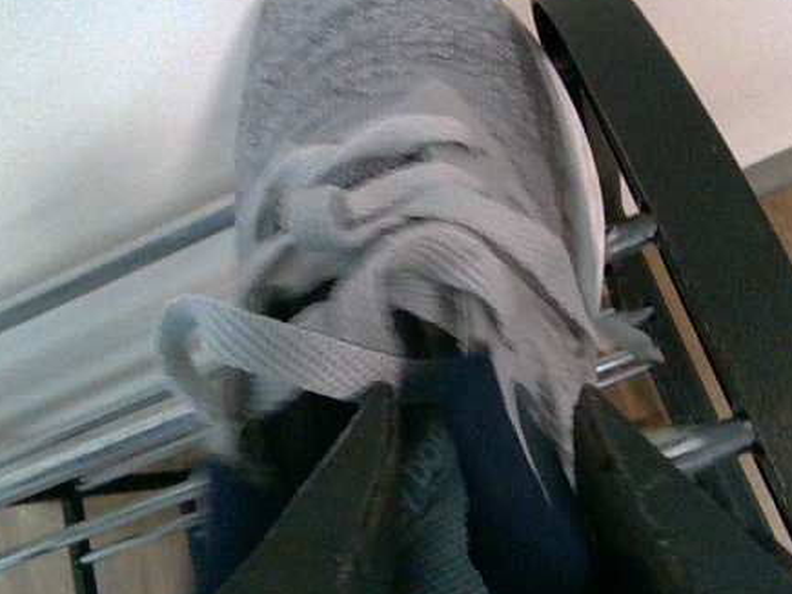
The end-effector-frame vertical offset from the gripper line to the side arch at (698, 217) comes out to 0.7 cm up.
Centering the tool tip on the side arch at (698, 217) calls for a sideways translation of 4.2 cm right.
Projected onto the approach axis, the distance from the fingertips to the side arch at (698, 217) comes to 4.2 cm.
